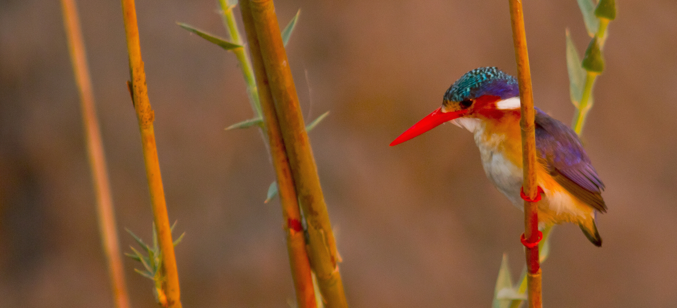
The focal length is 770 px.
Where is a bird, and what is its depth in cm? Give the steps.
Pixel: (504, 148)
Opposite edges: (449, 89), (601, 239)
Apparent size = √((601 − 449)² + (239 − 89)²) = 214 px
Physical size ≈ 9.1 cm
Distance from the camera = focal length × physical size ÷ apparent size = 770 × 9.1 ÷ 214 = 32.7 cm
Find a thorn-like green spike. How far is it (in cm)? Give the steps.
Pixel: (574, 72)
Opposite edges: (568, 29), (577, 107)
Apparent size = √((577 − 568)² + (107 − 29)²) = 79 px
Physical size ≈ 2.8 cm
Distance from the camera = focal length × physical size ÷ apparent size = 770 × 2.8 ÷ 79 = 27.3 cm
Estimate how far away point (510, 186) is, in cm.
31.8
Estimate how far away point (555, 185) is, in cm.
33.9
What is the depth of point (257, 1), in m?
0.210
